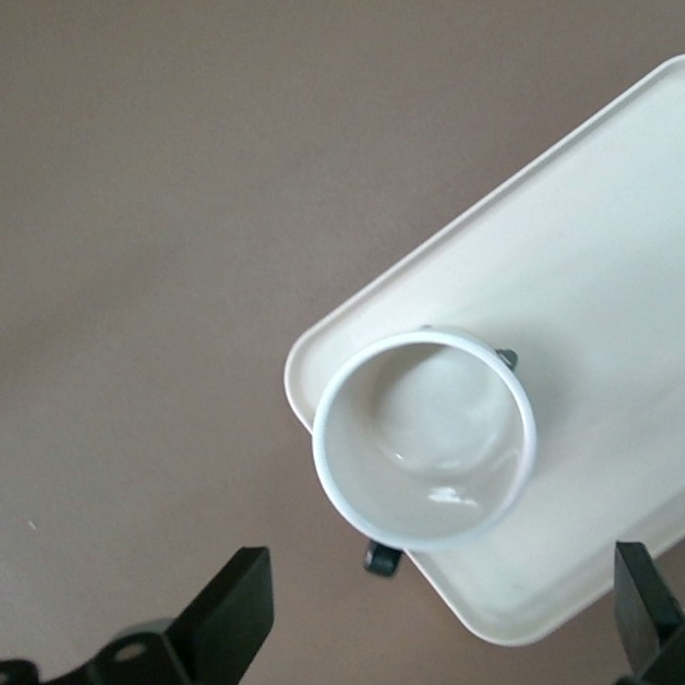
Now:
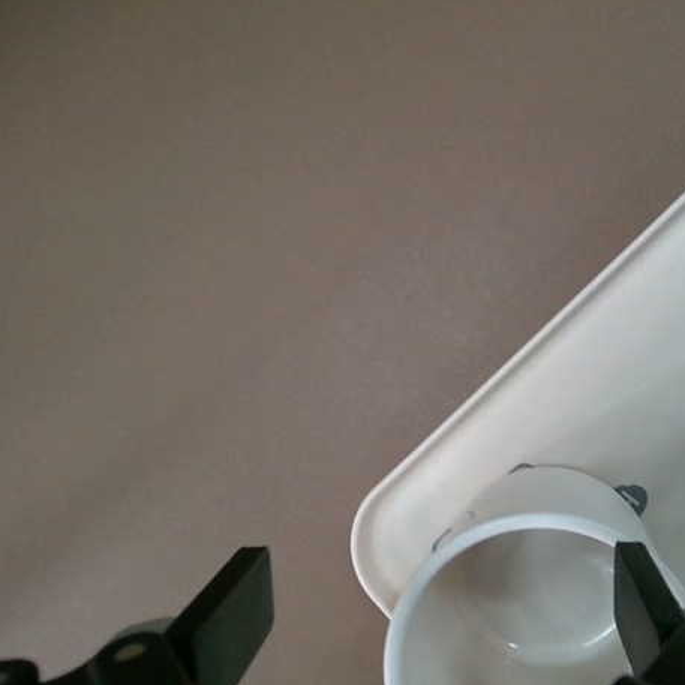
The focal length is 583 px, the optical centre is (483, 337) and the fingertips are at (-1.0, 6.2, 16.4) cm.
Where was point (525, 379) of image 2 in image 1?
[437, 260]
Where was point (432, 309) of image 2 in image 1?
[368, 197]
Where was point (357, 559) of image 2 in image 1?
[289, 386]
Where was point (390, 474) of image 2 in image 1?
[321, 321]
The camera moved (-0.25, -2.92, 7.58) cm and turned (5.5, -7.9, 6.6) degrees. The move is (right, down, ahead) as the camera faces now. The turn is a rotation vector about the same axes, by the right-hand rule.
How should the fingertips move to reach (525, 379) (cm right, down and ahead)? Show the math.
Same point in image 1: (437, 260)
Lens distortion: small
With the camera's turn undone = (437, 260) rotated by (-5.5, 7.9, -6.6) degrees = (512, 318)
Shift in y = 318 − 379 = -61 px
Pixels from centre = 318 − 337 = -19 px
Depth = (focal length × move down − pixels from centre × move ahead) ÷ shift = (583 × (-2.92) − (-19) × 7.58) ÷ (-61) = (-1702.36 − (-144.02)) ÷ (-61) = -1558.34 ÷ (-61) = 25.5 cm
Right of the camera = (x − centre x) × depth ÷ focal length = (525 − 483) × 25.5 ÷ 583 = 1.8 cm
Down from the camera = (y − centre y) × depth ÷ focal length = (379 − 337) × 25.5 ÷ 583 = 1.8 cm
Offset = (right, down, depth) − fingertips = (1.8, 1.8, 25.5) − (-1.0, 6.2, 16.4) = (2.8, -4.4, 9.1) cm
Between the fingers? no
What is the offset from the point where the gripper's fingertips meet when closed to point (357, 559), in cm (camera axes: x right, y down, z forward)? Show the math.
Same point in image 1: (289, 386)
Lens distortion: small
With the camera's turn undone = (289, 386) rotated by (-5.5, 7.9, -6.6) degrees = (383, 457)
Shift in y = 457 − 559 = -102 px
Pixels from centre = 457 − 337 = 120 px
Depth = (focal length × move down − pixels from centre × move ahead) ÷ shift = (583 × (-2.92) − 120 × 7.58) ÷ (-102) = (-1702.36 − 909.6) ÷ (-102) = -2611.96 ÷ (-102) = 25.6 cm
Right of the camera = (x − centre x) × depth ÷ focal length = (357 − 483) × 25.6 ÷ 583 = -5.5 cm
Down from the camera = (y − centre y) × depth ÷ focal length = (559 − 337) × 25.6 ÷ 583 = 9.7 cm
Offset = (right, down, depth) − fingertips = (-5.5, 9.7, 25.6) − (-1.0, 6.2, 16.4) = (-4.5, 3.5, 9.2) cm
Between the fingers? no
